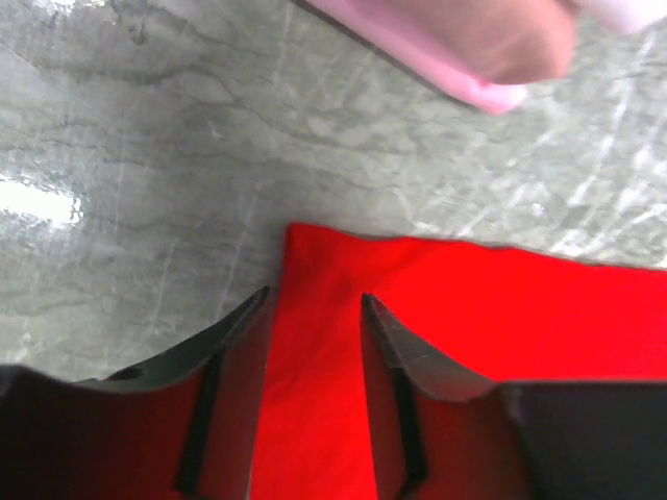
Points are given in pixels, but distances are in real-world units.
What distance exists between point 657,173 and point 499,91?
153 mm

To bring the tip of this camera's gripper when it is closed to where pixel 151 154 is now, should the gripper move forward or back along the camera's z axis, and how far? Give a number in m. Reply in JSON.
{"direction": "back", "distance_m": 0.023}

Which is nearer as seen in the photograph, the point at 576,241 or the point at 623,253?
the point at 576,241

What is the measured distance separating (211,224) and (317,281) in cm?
4.9

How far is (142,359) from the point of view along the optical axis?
0.506 feet

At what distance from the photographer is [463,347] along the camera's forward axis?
22.0 cm

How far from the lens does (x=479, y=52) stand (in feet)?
0.382

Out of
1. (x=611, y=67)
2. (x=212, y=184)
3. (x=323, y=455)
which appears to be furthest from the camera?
(x=323, y=455)

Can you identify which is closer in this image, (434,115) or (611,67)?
(434,115)

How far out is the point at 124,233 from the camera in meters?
0.133

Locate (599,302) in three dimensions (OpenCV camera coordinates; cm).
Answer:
(16.9, 3.2, 25.4)

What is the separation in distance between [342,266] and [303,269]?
0.017m

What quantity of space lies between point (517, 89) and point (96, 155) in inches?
5.61

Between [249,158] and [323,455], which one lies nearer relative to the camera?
[249,158]

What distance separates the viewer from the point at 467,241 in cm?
19.4

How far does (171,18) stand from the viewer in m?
0.114

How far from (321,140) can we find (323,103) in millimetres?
12

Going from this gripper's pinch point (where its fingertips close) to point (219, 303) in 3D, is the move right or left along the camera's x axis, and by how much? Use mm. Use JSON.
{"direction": "left", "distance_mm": 37}

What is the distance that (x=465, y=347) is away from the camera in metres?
0.220

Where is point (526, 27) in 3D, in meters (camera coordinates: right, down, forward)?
(0.051, -0.059, 0.106)

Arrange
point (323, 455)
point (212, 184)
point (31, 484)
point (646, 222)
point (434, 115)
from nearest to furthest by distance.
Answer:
point (31, 484), point (212, 184), point (434, 115), point (323, 455), point (646, 222)

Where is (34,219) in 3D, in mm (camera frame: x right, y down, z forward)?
(-90, -10, 122)

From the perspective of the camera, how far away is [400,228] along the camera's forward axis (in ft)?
0.577

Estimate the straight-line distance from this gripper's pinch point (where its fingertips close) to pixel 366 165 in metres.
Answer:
0.055

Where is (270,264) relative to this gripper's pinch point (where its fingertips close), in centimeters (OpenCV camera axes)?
(-1.8, -1.3, 0.9)

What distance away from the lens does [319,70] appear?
0.136 metres

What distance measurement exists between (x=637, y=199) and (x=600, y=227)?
0.028 meters
